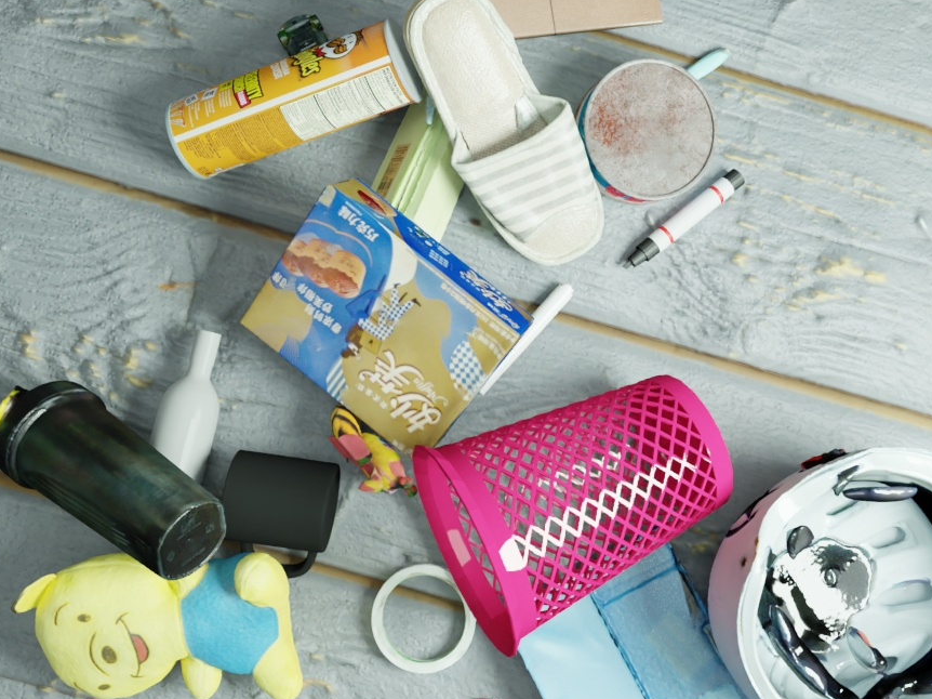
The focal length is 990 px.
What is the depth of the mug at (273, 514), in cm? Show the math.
Edge pixels: (288, 456), (288, 577)
Real span parallel to the image plane ≈ 10.6 cm
Span in the image = 577 - 456 = 121 px
Depth = focal length * real span / span in the image = 990 * 10.6 / 121 = 86.7 cm
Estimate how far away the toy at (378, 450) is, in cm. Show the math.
Edge pixels: (339, 405), (392, 492)
Real span parallel to the image plane ≈ 8.9 cm
Span in the image = sqrt((392 - 339)^2 + (492 - 405)^2) = 102 px
Depth = focal length * real span / span in the image = 990 * 8.9 / 102 = 86.4 cm
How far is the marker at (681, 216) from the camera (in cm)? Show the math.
Edge pixels: (625, 266), (741, 174)
Real span parallel to the image plane ≈ 14.2 cm
Span in the image = sqrt((741 - 625)^2 + (266 - 174)^2) = 148 px
Depth = focal length * real span / span in the image = 990 * 14.2 / 148 = 95.0 cm
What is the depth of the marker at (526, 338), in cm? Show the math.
Edge pixels: (570, 285), (478, 390)
Real span parallel to the image plane ≈ 13.0 cm
Span in the image = sqrt((570 - 478)^2 + (390 - 285)^2) = 140 px
Depth = focal length * real span / span in the image = 990 * 13.0 / 140 = 91.9 cm
